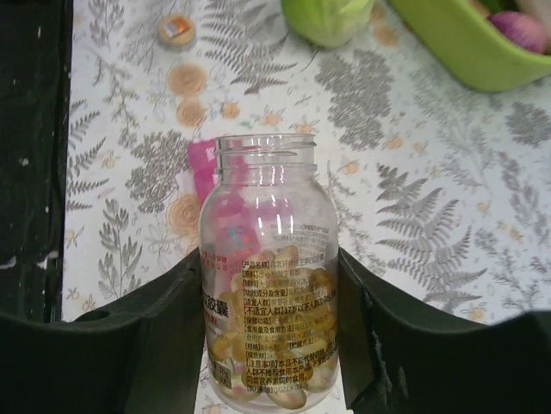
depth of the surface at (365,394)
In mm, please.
Approx. 94 mm

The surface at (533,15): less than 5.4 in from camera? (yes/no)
No

